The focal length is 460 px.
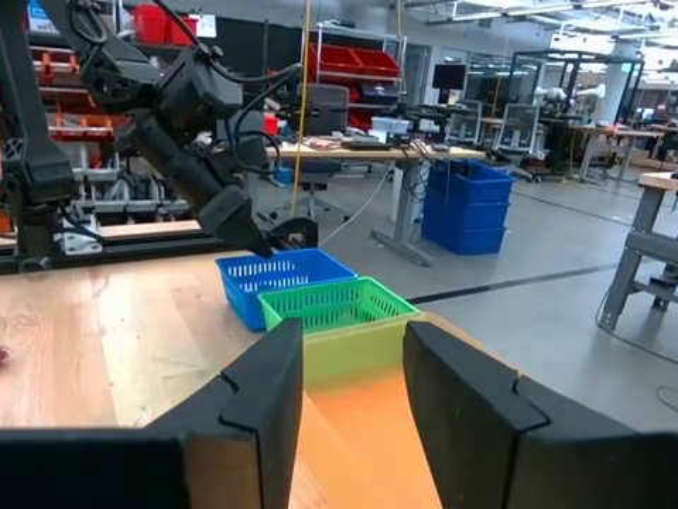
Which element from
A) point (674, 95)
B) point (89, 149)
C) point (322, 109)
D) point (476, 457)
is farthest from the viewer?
point (674, 95)

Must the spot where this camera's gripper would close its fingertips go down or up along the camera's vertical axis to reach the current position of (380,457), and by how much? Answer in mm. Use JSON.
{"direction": "down", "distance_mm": 145}

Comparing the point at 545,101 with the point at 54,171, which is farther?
the point at 545,101

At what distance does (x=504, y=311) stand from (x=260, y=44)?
134.97 inches

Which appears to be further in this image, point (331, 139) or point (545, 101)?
point (545, 101)

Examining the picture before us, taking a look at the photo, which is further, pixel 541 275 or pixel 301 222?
pixel 541 275

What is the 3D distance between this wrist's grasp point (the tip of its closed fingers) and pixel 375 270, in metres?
2.852

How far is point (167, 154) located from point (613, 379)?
2.196m

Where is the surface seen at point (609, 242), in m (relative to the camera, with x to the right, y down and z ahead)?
(2.249, -0.100, 3.958)

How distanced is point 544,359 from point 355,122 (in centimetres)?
236.0

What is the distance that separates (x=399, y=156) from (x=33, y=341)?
2.466m

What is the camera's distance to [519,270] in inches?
126.01

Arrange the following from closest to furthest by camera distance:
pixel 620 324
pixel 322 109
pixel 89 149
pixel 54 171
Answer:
1. pixel 54 171
2. pixel 89 149
3. pixel 620 324
4. pixel 322 109

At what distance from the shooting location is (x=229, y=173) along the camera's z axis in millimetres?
510

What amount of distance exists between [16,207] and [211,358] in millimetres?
360

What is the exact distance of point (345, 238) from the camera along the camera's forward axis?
11.511 feet

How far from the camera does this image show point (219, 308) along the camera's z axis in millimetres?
570

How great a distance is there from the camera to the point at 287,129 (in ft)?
8.908

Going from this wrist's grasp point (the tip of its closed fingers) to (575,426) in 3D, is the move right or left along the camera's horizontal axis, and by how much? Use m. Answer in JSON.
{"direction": "right", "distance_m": 0.027}

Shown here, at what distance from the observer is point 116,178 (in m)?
2.147

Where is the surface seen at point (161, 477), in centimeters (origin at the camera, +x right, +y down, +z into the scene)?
(-1.4, 1.8, 3.5)

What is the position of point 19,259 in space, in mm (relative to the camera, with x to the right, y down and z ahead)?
(-443, 7, 598)

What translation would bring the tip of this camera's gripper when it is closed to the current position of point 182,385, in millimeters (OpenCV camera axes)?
(-152, 106, 315)

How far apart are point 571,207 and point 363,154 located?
331.3 cm

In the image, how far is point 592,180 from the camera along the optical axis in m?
5.992

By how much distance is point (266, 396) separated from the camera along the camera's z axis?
0.066m

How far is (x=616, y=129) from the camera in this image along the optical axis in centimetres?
542.1
